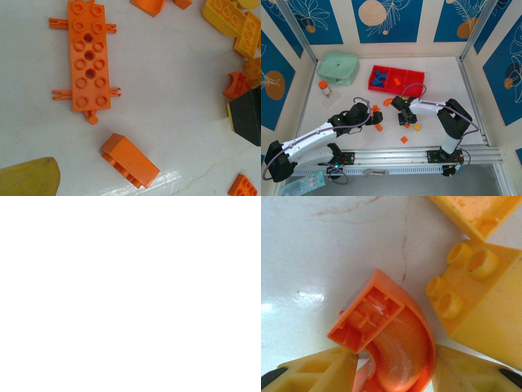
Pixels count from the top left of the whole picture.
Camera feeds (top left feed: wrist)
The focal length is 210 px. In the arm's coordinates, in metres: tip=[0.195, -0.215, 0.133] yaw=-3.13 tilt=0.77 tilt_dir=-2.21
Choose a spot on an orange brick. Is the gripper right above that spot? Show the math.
Orange brick: pixel (130, 160)
Where the gripper would land: (103, 145)
Error right in the image ≈ 0.019 m
Error up in the image ≈ -0.012 m
Image right, in the arm's axes = (cos(yaw), sin(yaw)) = (cos(-3.13), sin(-3.13)) = (-1.000, -0.012)
Image up, in the arm's axes = (-sin(yaw), cos(yaw)) = (0.012, -1.000)
Move = error right × image right + error up × image up = 0.019 × (-1.000, -0.012) + (-0.012) × (0.012, -1.000) = (-0.019, 0.012) m
Target = tip + move = (0.195, -0.215) + (-0.019, 0.012) = (0.176, -0.203) m
Distance to move = √((-0.019)² + 0.012²) = 0.022 m
Lined up (within 0.02 m)? 0.022 ≥ 0.02, so no
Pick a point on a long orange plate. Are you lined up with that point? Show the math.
Long orange plate: pixel (87, 58)
Where the gripper would land: (103, 145)
Error right in the image ≈ -0.016 m
Error up in the image ≈ 0.076 m
Image right, in the arm's axes = (cos(yaw), sin(yaw)) = (cos(-3.13), sin(-3.13)) = (-1.000, -0.012)
Image up, in the arm's axes = (-sin(yaw), cos(yaw)) = (0.012, -1.000)
Move = error right × image right + error up × image up = -0.016 × (-1.000, -0.012) + 0.076 × (0.012, -1.000) = (0.017, -0.076) m
Target = tip + move = (0.195, -0.215) + (0.017, -0.076) = (0.212, -0.291) m
Distance to move = √(0.017² + (-0.076)²) = 0.078 m
Lined up (within 0.02 m)? 0.078 ≥ 0.02, so no
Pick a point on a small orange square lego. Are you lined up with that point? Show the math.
Small orange square lego: pixel (242, 191)
Where the gripper would land: (103, 145)
Error right in the image ≈ 0.177 m
Error up in the image ≈ -0.071 m
Image right, in the arm's axes = (cos(yaw), sin(yaw)) = (cos(-3.13), sin(-3.13)) = (-1.000, -0.012)
Image up, in the arm's axes = (-sin(yaw), cos(yaw)) = (0.012, -1.000)
Move = error right × image right + error up × image up = 0.177 × (-1.000, -0.012) + (-0.071) × (0.012, -1.000) = (-0.178, 0.069) m
Target = tip + move = (0.195, -0.215) + (-0.178, 0.069) = (0.017, -0.146) m
Distance to move = √((-0.178)² + 0.069²) = 0.191 m
Lined up (within 0.02 m)? 0.191 ≥ 0.02, so no
